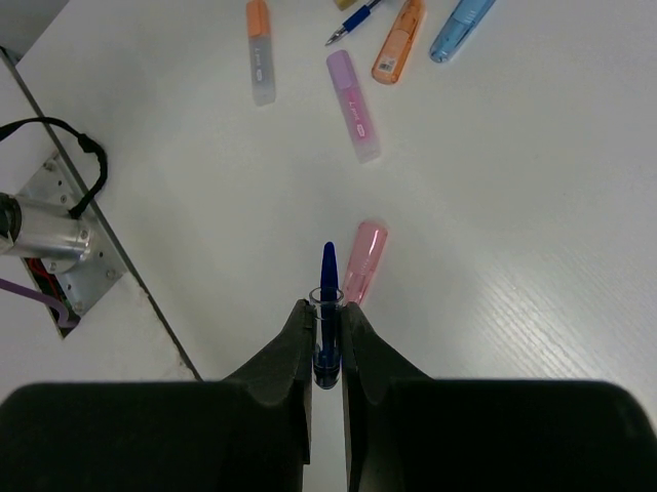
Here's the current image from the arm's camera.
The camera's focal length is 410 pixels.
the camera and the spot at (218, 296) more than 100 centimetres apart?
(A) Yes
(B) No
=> B
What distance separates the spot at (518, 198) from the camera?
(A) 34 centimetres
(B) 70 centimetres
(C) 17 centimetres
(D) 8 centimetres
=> A
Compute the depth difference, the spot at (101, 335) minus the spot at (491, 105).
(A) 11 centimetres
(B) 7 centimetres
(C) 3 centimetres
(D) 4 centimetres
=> A
